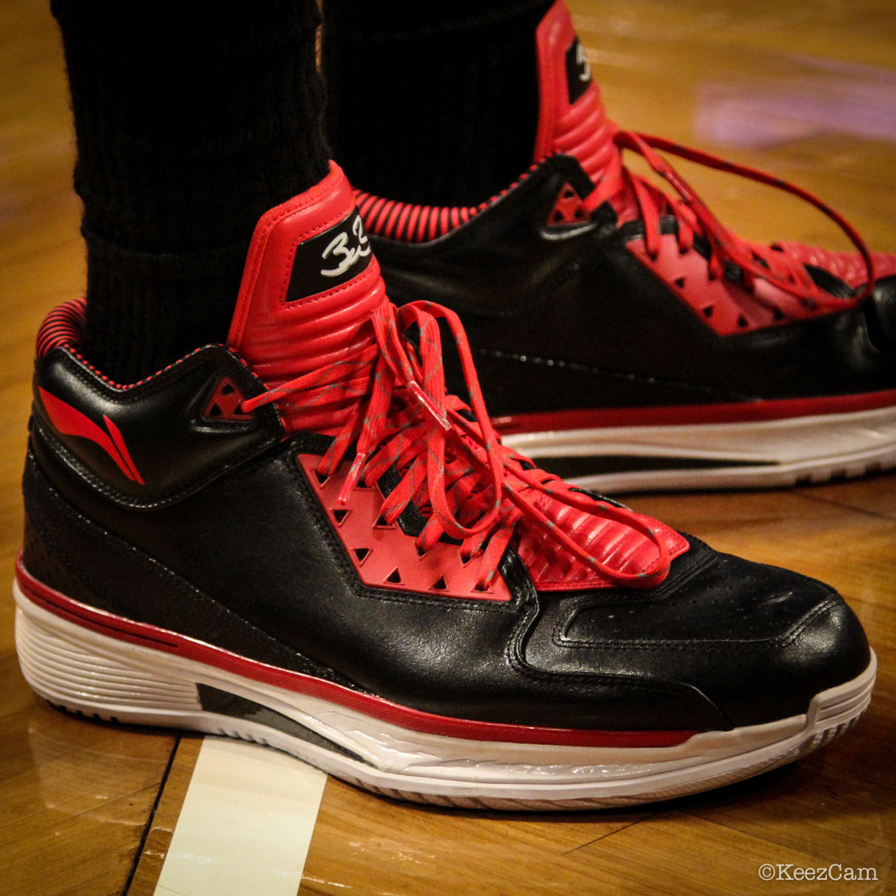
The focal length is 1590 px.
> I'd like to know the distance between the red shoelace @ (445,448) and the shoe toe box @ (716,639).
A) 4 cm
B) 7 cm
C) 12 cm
C)
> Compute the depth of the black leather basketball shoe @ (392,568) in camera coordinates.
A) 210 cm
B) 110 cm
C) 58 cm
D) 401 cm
C)
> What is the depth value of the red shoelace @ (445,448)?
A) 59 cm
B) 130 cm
A)
